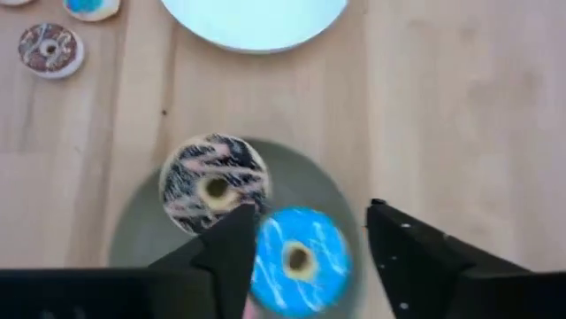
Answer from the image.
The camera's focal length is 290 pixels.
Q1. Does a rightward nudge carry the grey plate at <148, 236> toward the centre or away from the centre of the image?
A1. Toward the centre

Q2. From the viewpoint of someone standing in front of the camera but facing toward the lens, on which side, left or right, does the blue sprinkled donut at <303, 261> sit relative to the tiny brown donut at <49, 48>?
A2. Left

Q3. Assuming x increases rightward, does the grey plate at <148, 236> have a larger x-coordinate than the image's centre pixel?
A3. No

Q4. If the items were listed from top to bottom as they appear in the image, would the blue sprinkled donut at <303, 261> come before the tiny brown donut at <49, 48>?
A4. No

